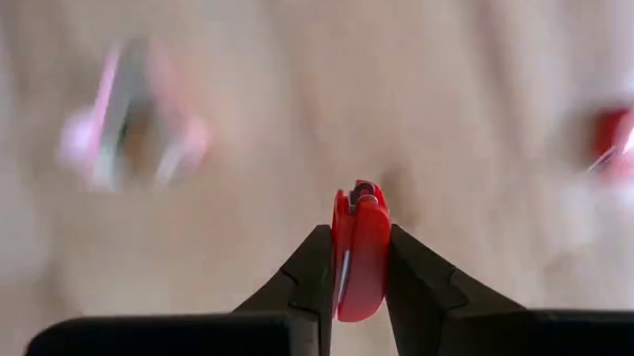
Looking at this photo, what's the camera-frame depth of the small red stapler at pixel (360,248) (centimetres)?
8.8 cm
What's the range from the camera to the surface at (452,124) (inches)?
6.9 in
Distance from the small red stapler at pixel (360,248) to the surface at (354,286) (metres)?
0.011 m
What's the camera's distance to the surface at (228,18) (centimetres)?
15.8 cm
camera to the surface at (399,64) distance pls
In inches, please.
6.7 in
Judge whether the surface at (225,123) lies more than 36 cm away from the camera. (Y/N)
N
